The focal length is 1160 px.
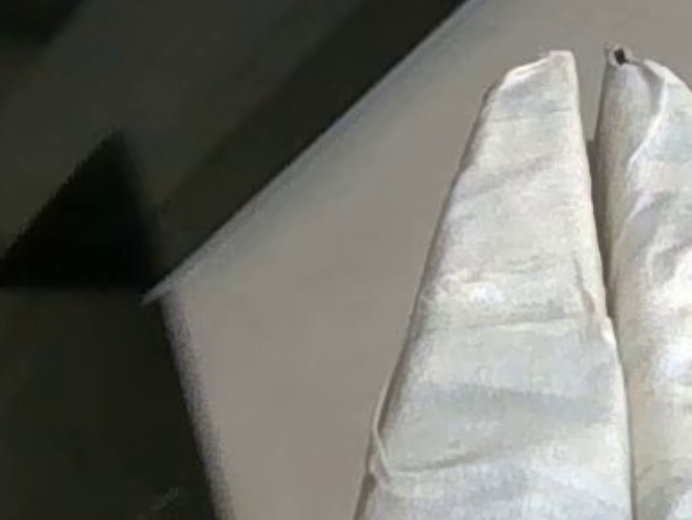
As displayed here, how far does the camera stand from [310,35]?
41.0cm

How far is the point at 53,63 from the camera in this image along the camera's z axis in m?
0.378

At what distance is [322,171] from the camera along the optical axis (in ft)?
1.682

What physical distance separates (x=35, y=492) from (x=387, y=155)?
34.1cm

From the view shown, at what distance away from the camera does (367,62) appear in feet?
1.442

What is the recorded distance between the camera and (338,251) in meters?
0.505

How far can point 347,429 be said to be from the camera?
0.500 metres

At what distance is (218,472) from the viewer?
1.859 feet

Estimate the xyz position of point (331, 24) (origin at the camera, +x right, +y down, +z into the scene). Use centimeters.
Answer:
(-0.4, -8.3, 40.7)

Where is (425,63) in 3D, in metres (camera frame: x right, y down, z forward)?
(0.034, -0.080, 0.469)

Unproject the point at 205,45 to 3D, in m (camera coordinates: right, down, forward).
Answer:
(-0.046, -0.073, 0.394)

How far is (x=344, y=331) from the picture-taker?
0.500 metres

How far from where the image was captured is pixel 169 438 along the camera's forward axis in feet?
1.951
